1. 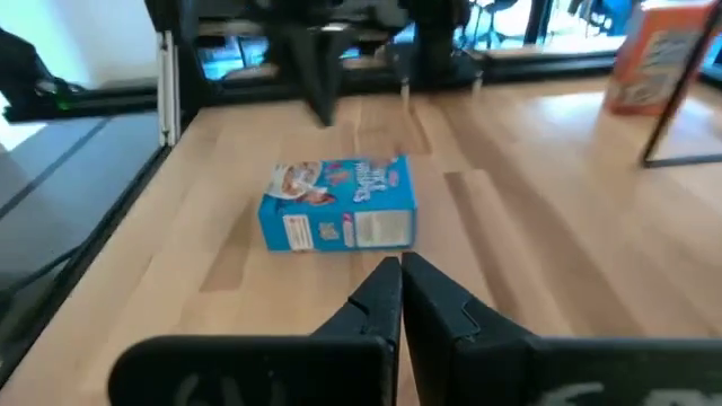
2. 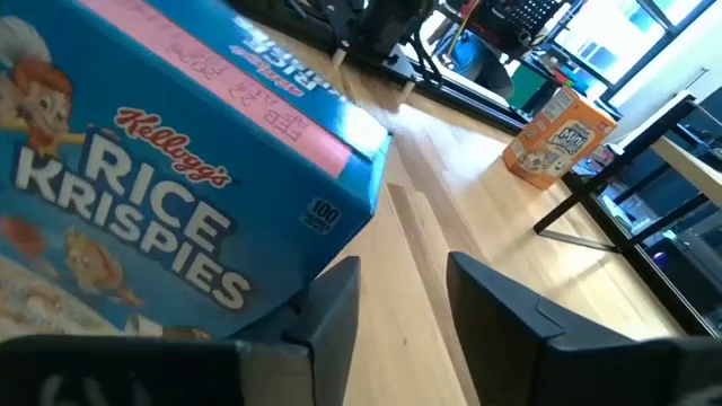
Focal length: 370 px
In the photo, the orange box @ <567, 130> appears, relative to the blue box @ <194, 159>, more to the right.
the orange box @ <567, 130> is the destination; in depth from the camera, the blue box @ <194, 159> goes farther
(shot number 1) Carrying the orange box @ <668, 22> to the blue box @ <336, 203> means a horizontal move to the left in the frame.
